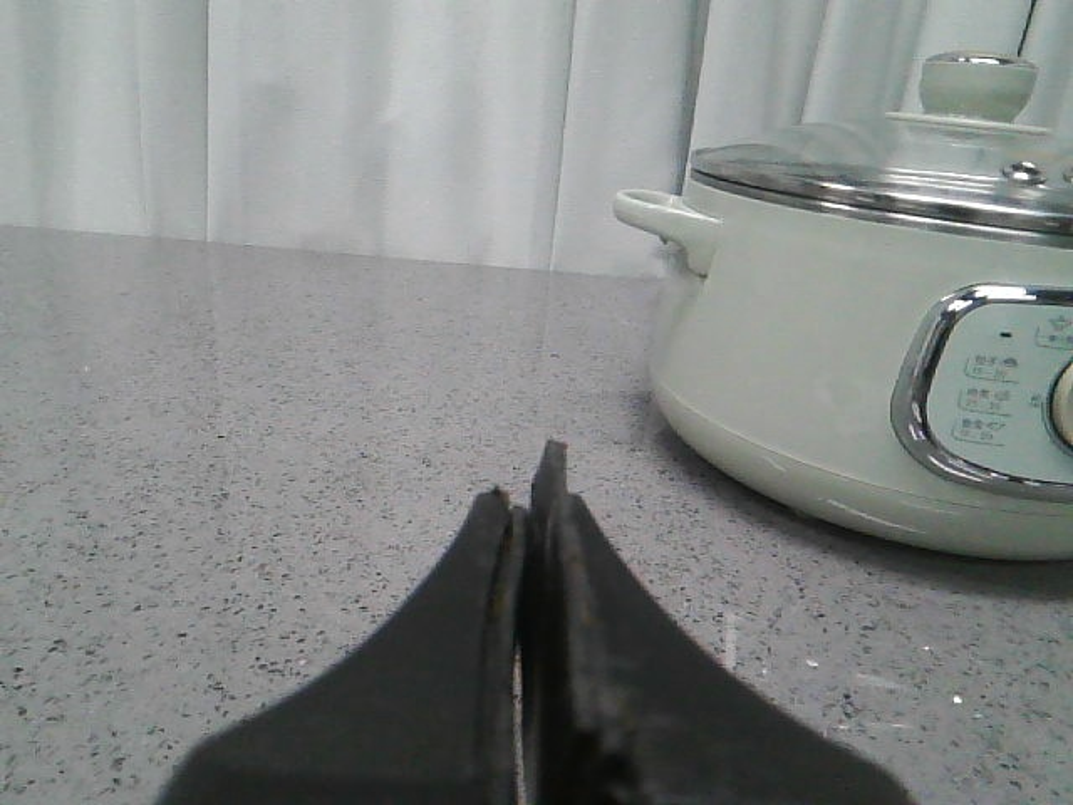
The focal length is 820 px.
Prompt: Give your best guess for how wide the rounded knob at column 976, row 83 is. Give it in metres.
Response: 0.026

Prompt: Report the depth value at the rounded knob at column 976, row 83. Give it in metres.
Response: 0.353

